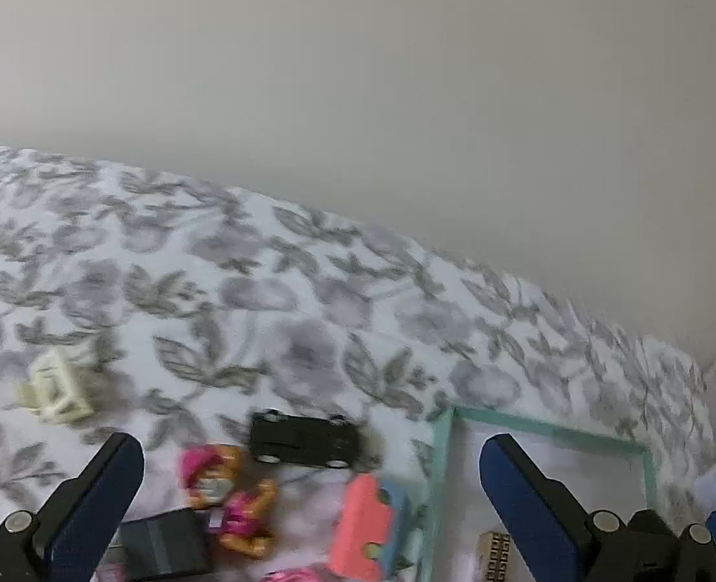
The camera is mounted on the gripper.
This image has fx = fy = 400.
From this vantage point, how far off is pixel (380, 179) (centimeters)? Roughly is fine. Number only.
41
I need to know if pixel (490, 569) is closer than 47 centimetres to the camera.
yes
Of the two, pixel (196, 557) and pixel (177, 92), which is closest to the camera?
pixel (196, 557)
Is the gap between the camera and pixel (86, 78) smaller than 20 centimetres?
no
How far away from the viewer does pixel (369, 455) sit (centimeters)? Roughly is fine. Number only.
26
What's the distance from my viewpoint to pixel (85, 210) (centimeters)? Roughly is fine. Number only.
37
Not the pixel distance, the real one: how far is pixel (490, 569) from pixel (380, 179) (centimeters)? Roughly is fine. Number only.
37
